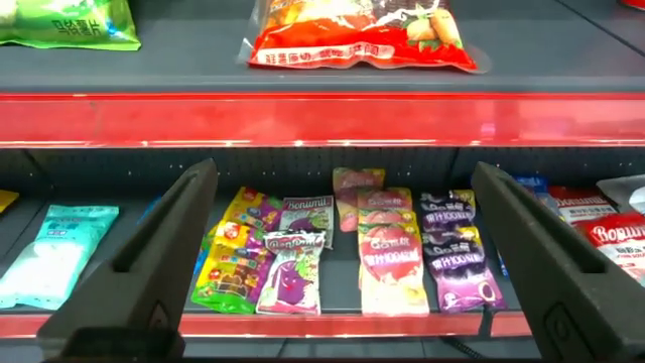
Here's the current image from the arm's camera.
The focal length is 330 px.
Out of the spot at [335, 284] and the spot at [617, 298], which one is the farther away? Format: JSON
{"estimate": "spot at [335, 284]"}
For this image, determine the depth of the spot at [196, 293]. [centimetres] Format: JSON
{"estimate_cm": 54.8}
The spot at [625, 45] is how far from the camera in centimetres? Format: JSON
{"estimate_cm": 31.0}
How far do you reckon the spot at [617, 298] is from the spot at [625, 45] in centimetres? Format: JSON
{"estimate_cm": 35.9}
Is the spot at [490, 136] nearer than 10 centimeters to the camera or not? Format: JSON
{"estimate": false}
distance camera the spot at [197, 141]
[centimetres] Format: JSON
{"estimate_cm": 25.6}
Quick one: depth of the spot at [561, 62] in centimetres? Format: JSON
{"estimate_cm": 28.0}
